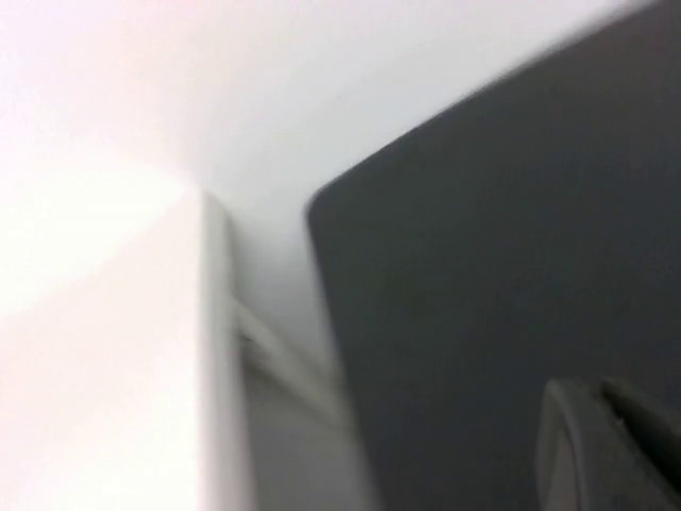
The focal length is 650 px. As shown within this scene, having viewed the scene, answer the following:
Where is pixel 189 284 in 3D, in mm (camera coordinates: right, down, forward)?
(-148, 22, 625)

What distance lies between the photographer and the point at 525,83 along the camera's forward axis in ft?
2.16

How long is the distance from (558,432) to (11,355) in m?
0.79

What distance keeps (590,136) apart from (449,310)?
191mm

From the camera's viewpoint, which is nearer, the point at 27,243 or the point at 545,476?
the point at 545,476

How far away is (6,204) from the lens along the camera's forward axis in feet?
2.20

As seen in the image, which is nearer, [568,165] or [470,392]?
[470,392]

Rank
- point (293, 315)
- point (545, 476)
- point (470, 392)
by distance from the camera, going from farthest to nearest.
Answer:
point (293, 315)
point (470, 392)
point (545, 476)

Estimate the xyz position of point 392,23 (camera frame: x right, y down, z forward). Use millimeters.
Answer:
(48, -234, 640)

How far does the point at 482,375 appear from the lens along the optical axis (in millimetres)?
442

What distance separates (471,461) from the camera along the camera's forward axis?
405 mm

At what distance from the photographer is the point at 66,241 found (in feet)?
2.33

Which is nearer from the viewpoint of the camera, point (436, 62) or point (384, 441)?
point (384, 441)

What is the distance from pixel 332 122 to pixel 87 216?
28.1 centimetres

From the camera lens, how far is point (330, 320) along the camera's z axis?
58.3cm

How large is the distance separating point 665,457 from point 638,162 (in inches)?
17.71

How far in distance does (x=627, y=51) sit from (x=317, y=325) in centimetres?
48.1

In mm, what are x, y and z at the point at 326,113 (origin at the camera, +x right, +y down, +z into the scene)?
(-18, -156, 682)

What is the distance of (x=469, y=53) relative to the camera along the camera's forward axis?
2.213 ft

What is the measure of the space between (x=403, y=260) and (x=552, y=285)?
6.06 inches

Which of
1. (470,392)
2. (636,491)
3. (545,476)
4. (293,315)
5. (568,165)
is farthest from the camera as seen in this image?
(293,315)

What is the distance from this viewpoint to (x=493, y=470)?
0.39m

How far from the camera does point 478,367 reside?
0.45 m
